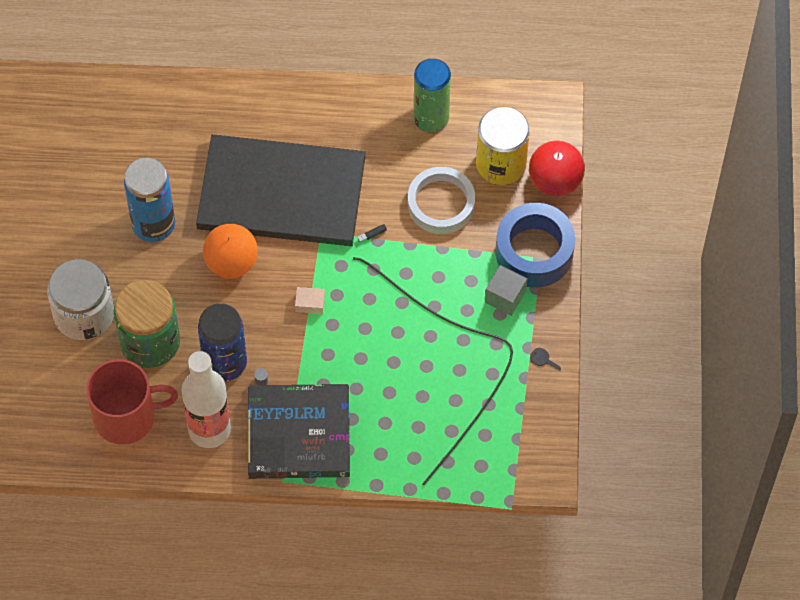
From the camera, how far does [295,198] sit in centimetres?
411.5

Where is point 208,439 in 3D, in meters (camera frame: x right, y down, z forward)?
(-0.266, 0.194, 3.943)

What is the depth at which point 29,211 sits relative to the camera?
412.8cm

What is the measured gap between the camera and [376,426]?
398.6 centimetres

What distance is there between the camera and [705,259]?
4686 mm

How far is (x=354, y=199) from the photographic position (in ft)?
13.501

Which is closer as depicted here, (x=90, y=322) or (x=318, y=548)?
(x=90, y=322)

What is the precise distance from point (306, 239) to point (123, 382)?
345 millimetres

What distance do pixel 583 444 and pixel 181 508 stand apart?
66.0 cm

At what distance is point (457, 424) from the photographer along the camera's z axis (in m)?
3.988

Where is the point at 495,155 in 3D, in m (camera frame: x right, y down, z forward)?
(0.137, -0.207, 4.066)

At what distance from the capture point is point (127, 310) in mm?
3926

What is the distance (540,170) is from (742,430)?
471 mm

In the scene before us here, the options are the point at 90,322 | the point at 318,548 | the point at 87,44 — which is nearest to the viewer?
the point at 90,322

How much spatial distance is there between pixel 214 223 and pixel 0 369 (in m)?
0.372

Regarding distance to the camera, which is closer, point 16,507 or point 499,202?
point 499,202

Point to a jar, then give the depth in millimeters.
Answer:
(146, 324), 3917 millimeters

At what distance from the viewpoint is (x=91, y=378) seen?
391.1 centimetres
